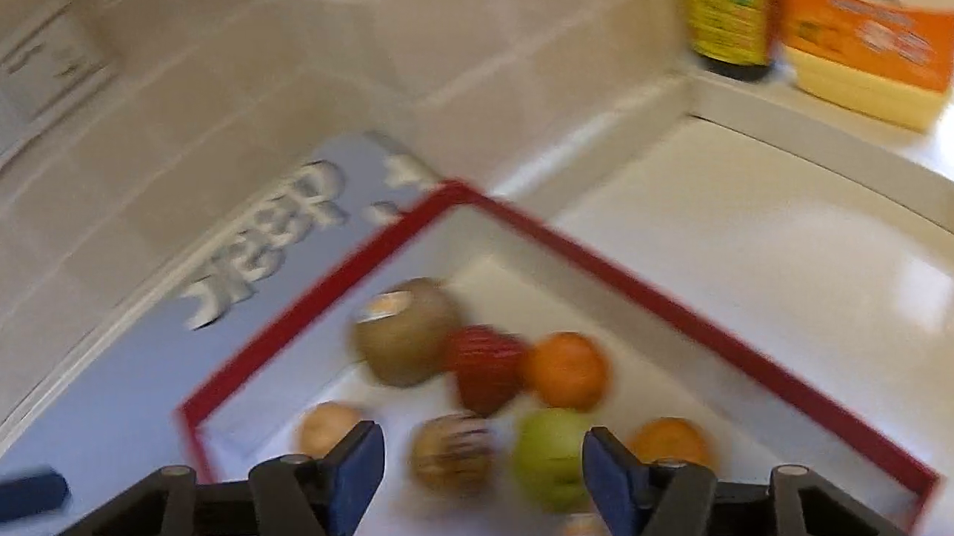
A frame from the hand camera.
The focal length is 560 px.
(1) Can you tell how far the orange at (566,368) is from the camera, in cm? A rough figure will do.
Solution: 26 cm
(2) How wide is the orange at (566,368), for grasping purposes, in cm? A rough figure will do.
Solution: 4 cm
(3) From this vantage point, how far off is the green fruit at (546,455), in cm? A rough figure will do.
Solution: 23 cm
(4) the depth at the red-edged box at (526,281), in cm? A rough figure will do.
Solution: 35 cm
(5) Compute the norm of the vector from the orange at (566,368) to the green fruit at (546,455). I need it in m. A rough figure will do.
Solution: 0.05 m
